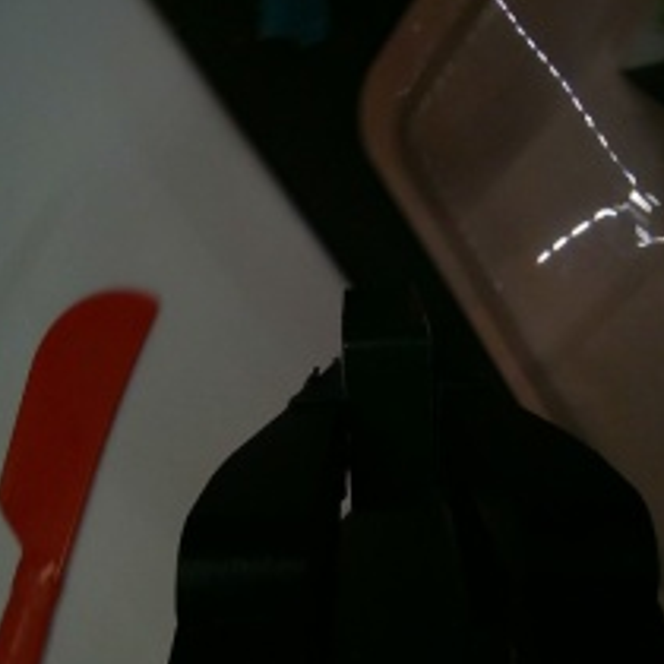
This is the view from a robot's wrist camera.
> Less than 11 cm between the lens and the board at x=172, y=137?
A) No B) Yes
A
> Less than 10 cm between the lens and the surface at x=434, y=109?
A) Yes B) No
B
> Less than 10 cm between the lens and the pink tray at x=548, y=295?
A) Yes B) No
B
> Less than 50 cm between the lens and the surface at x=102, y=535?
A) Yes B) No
A
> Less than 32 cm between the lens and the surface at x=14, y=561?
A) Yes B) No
A
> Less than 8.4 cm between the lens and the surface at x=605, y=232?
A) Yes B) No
B
